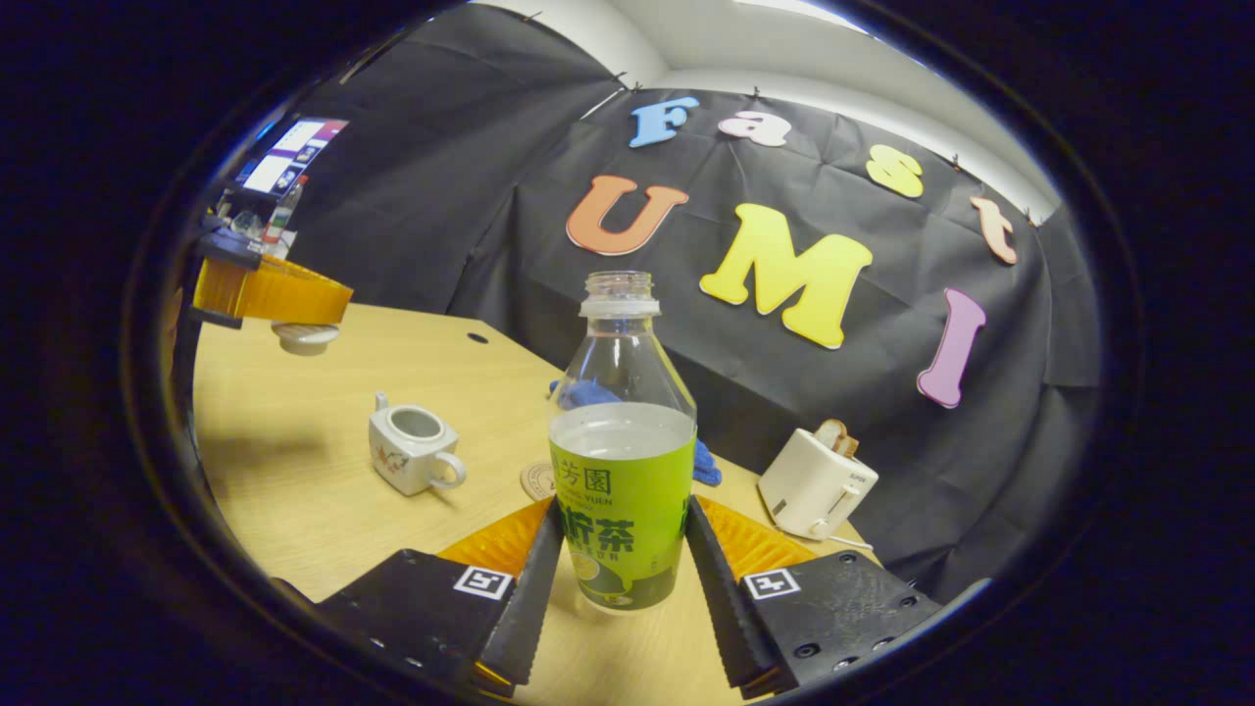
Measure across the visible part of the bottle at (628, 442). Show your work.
True size ~ 5.5 cm
Edge pixels: (550, 442), (694, 442)
Size in the image = 694 - 550 = 144 px
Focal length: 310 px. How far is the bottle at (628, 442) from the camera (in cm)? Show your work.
Distance = focal length * true size / size in the image = 310 * 5.5 / 144 = 11.8 cm
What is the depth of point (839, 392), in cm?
55.8
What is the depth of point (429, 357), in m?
0.517
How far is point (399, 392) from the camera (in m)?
0.346
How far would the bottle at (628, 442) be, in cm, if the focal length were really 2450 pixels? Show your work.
Distance = focal length * true size / size in the image = 2450 * 5.5 / 144 = 93.6 cm
